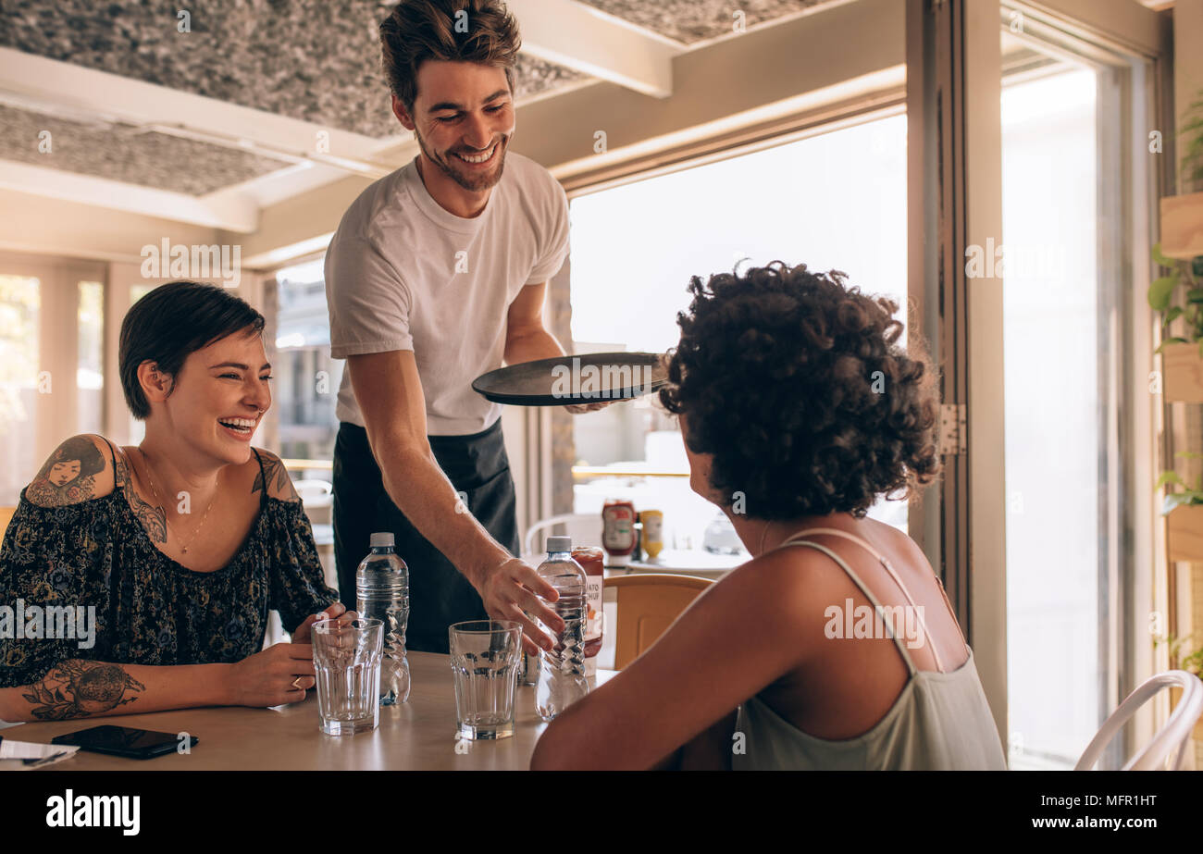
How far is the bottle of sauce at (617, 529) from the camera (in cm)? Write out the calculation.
Edges: (619, 500), (619, 567)
Actual size ≈ 24.8 cm
Apparent size = 567 - 500 = 67 px
Focal length ≈ 940 px
Depth = focal length · actual size / apparent size = 940 · 24.8 / 67 = 347.9 cm
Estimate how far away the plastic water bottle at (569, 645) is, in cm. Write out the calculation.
Edges: (561, 536), (561, 712)
Actual size ≈ 24.4 cm
Apparent size = 712 - 536 = 176 px
Depth = focal length · actual size / apparent size = 940 · 24.4 / 176 = 130.3 cm
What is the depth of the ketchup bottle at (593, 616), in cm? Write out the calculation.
Edges: (577, 547), (594, 686)
Actual size ≈ 20.8 cm
Apparent size = √((594 - 577)² + (686 - 547)²) = 140 px
Depth = focal length · actual size / apparent size = 940 · 20.8 / 140 = 139.7 cm
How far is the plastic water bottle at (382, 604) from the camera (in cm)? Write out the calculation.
Edges: (382, 532), (384, 705)
Actual size ≈ 29.6 cm
Apparent size = √((384 - 382)² + (705 - 532)²) = 173 px
Depth = focal length · actual size / apparent size = 940 · 29.6 / 173 = 160.8 cm
